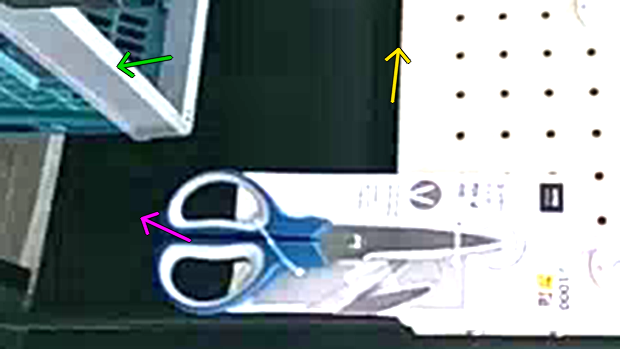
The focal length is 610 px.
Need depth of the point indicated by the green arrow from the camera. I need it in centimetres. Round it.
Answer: 31 centimetres.
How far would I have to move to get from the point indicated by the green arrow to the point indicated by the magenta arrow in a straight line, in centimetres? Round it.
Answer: 17 centimetres.
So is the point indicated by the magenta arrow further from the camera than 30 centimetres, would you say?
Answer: Yes.
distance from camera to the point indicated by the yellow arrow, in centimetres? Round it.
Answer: 45 centimetres.
